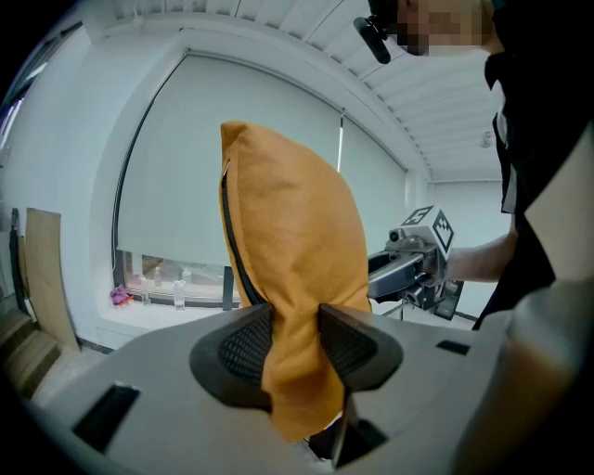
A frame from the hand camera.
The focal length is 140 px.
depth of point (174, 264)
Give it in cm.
Roughly 101.5 centimetres
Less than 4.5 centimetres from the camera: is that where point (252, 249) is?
Nope
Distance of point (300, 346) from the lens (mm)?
Roughly 103 millimetres
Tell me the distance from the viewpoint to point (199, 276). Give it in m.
Roughly 1.092 metres
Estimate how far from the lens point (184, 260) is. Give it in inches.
Roughly 32.8 inches
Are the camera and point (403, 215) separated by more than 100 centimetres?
Yep
